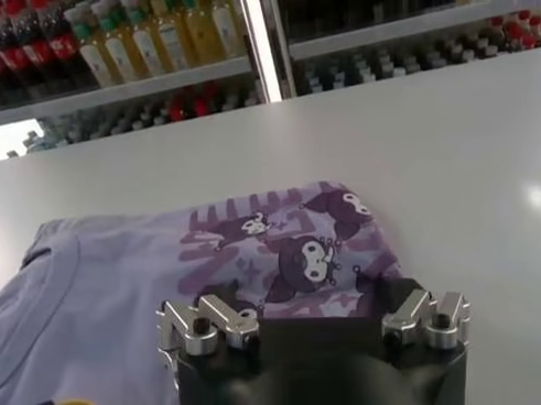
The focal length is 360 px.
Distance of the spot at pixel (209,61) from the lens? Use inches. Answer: ~38.6 inches.
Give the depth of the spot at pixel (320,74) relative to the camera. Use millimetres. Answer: ~1150 millimetres.
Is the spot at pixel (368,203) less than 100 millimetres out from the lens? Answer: Nope.
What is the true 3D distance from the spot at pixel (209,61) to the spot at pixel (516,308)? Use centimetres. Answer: ~95.8 centimetres.
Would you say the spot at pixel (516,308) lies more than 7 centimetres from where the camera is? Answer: Yep.
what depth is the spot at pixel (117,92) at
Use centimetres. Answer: ~101.7 centimetres.
